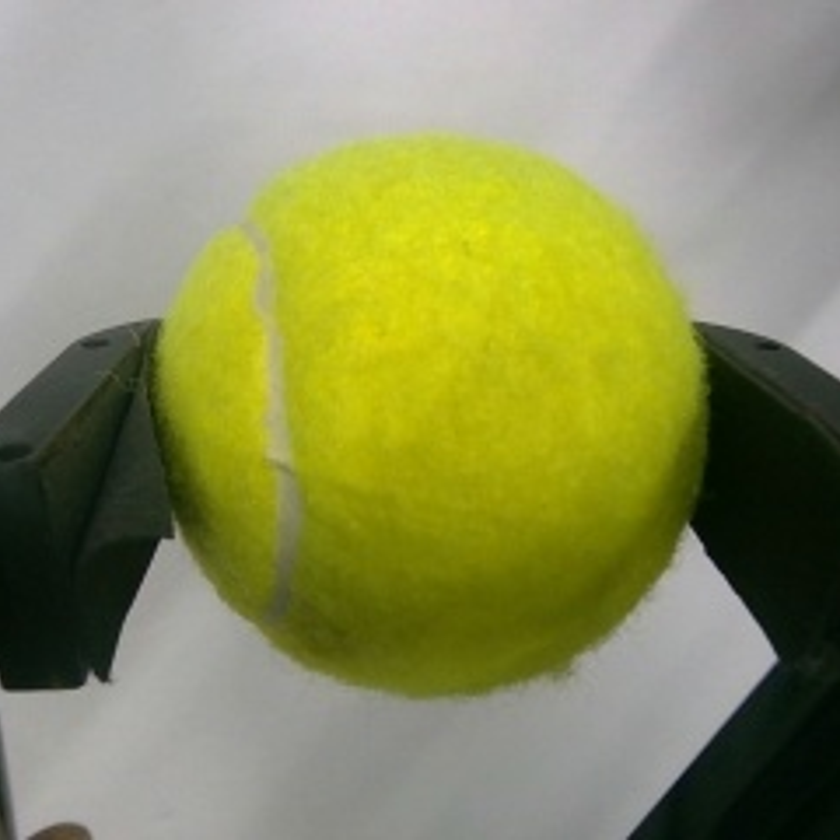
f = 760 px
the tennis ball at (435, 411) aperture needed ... 0.065 metres.
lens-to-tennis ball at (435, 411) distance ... 0.075 metres.
